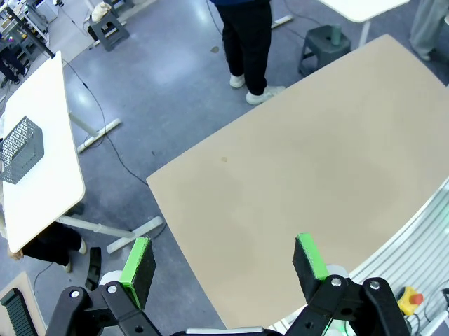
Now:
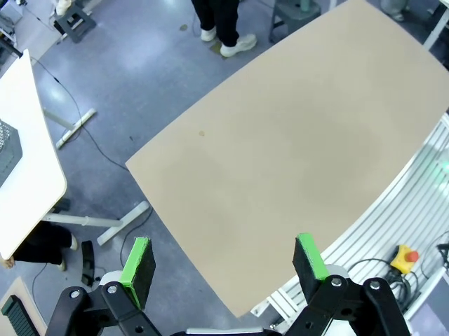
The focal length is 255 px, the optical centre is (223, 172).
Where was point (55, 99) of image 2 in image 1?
[82, 103]
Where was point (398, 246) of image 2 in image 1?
[404, 288]
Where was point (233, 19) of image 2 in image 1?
[265, 46]
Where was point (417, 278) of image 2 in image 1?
[419, 321]
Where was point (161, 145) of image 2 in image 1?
[183, 166]
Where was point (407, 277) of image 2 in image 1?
[409, 319]
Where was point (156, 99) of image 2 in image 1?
[181, 117]
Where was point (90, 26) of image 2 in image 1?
[124, 37]
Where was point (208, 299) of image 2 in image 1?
[209, 321]
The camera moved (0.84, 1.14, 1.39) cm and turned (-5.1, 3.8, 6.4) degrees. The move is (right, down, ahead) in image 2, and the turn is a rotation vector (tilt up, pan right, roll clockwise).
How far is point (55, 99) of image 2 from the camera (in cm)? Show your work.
In image 1: (82, 103)
Lens distortion: too large to triangulate
Depth ≈ 216.1 cm
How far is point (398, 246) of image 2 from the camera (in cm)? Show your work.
In image 1: (404, 288)
Lens distortion: too large to triangulate
Depth ≈ 71.8 cm
